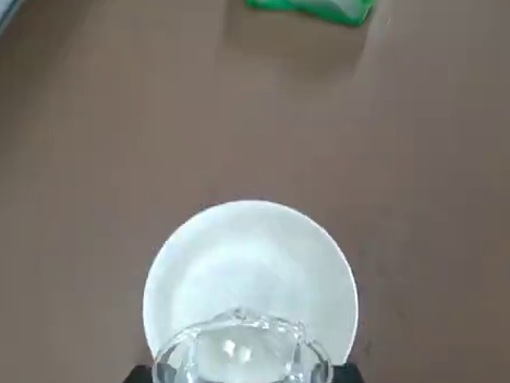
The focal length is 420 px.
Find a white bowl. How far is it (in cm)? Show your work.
Position in the image: (250, 272)
Edge pixels: (147, 275), (355, 284)
Size in pixels = √((355 - 147)² + (284 - 275)²) = 208 px
Actual size ≈ 11.6 cm
Distance = focal length · actual size / size in pixels = 420 · 11.6 / 208 = 23.4 cm
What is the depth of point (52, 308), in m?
0.26
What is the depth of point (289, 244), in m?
0.25
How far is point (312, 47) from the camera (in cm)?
33.1
